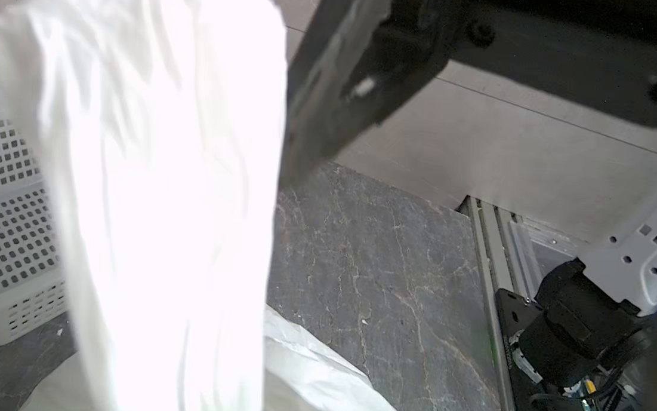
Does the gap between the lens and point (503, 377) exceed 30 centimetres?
yes
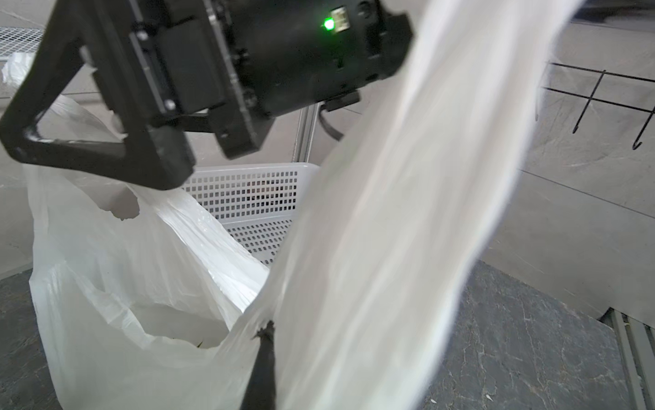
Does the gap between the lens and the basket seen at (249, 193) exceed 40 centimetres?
yes
